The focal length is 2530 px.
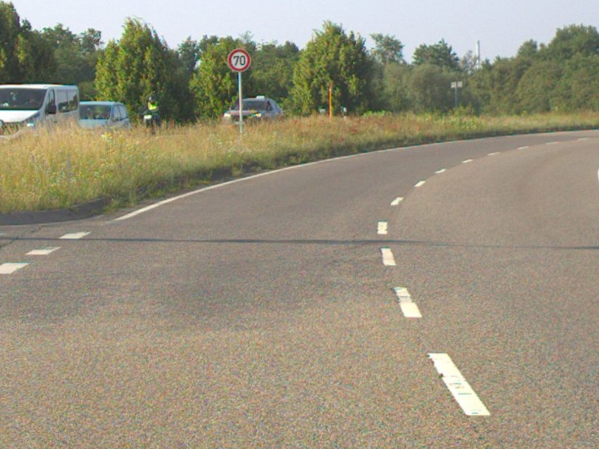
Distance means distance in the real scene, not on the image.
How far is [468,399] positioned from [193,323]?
15.0 feet

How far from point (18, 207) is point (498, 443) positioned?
20334mm

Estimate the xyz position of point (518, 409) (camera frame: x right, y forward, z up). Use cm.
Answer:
(110, 1283, -92)

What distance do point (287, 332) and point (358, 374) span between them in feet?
8.07

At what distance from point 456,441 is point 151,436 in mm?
1408

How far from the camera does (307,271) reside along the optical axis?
915 inches

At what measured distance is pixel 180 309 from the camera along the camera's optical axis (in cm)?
1893

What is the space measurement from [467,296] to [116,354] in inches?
226

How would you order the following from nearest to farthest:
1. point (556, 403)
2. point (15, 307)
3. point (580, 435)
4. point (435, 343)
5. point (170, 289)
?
point (580, 435), point (556, 403), point (435, 343), point (15, 307), point (170, 289)

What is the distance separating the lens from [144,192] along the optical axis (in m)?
38.9

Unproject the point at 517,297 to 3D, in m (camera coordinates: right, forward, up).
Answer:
(1.76, 20.55, -0.58)

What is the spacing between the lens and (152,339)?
16.3 meters

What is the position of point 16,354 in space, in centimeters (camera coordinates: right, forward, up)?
(-171, 1525, -78)

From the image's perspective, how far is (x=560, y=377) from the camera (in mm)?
14418

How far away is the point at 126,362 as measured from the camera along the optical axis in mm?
14943

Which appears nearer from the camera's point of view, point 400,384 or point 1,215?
point 400,384

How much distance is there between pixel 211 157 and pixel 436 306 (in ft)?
99.5

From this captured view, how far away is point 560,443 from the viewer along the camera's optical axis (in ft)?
37.9

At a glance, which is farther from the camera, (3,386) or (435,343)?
(435,343)

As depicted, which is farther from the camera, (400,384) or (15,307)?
(15,307)

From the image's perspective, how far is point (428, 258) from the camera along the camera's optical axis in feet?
83.1

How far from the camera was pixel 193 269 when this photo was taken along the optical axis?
23.3 meters

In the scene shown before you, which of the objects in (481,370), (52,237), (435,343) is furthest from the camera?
(52,237)
